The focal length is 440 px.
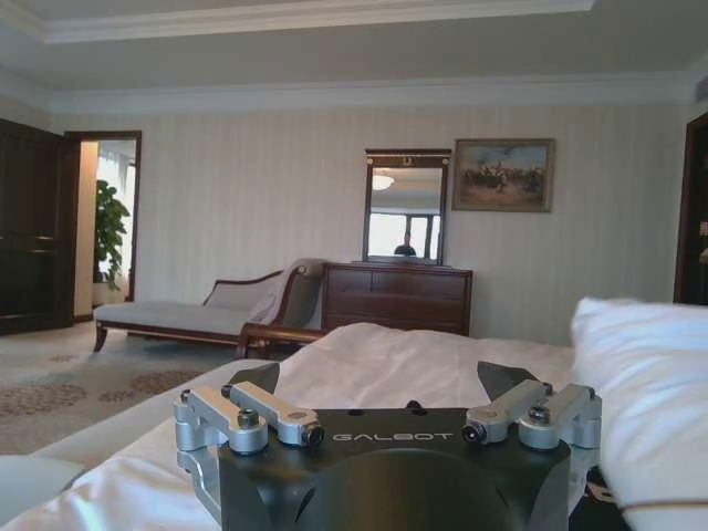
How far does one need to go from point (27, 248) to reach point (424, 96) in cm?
392.3

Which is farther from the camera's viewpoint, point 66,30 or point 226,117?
point 226,117

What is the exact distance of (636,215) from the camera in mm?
3385

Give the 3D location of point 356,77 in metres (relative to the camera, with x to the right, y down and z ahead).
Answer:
(0.008, -1.640, 3.704)

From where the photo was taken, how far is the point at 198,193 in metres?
4.140

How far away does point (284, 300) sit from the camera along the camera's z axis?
3218 millimetres

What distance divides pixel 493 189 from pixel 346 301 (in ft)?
5.003

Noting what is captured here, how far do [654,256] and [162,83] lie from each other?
4473mm

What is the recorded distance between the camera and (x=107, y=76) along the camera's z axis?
12.835ft

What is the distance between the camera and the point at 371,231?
3.782 m

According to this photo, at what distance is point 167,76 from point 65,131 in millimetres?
1456

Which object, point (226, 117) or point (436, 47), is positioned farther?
point (226, 117)

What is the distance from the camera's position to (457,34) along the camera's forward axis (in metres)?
2.933

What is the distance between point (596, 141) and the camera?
3436 millimetres

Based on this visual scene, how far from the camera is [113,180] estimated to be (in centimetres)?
450.7

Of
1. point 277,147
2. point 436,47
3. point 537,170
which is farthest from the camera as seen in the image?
point 277,147

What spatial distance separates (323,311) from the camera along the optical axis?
3429 mm

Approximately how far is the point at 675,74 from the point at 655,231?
119.0 cm

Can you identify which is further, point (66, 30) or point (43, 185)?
point (43, 185)

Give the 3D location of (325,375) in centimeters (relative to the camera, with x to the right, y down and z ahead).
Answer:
(-7.1, 24.9, 103.7)

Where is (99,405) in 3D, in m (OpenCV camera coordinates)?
(-1.448, 0.760, 2.442)

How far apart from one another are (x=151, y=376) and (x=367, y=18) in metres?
2.803

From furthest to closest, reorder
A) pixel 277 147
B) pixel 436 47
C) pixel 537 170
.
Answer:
pixel 277 147 → pixel 537 170 → pixel 436 47
